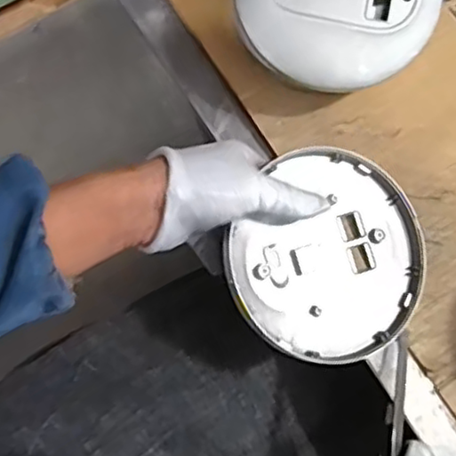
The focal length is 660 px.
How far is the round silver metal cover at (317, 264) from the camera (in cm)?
43.1
